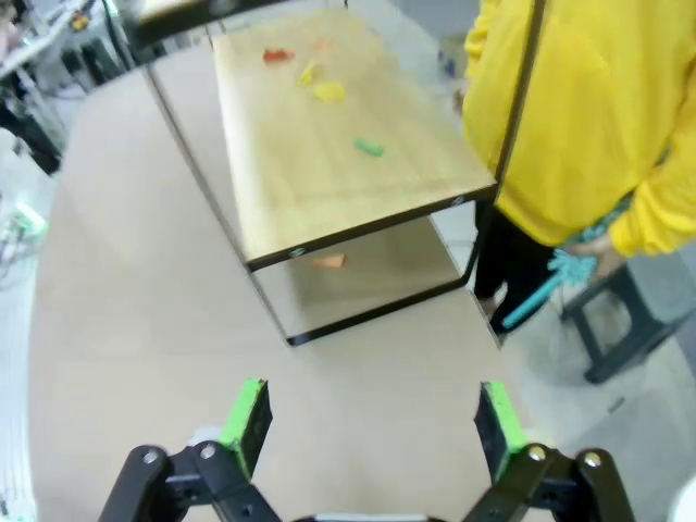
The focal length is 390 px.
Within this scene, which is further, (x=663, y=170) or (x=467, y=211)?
(x=467, y=211)

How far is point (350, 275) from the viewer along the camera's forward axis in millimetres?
447

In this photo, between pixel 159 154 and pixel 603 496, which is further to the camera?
pixel 159 154

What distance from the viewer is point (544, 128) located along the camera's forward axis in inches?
18.72

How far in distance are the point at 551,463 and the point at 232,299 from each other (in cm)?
40.7

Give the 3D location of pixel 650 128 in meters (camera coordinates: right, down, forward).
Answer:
(0.368, -0.171, 0.351)

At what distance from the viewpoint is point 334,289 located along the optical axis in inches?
17.30

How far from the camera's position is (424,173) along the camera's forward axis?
302 millimetres

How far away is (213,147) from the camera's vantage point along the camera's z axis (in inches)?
23.21

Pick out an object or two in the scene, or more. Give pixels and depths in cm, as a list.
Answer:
- shelf (327,185): 30.4 cm

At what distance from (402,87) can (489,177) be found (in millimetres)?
144

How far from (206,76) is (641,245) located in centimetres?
84.8

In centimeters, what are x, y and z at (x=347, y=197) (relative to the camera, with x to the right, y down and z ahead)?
(0.1, -5.5, 29.6)

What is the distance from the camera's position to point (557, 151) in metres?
0.479

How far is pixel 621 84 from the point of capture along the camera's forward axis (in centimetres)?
34.1

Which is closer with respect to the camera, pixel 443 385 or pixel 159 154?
pixel 443 385

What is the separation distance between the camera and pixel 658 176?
0.388 metres

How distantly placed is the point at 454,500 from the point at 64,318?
0.543 metres
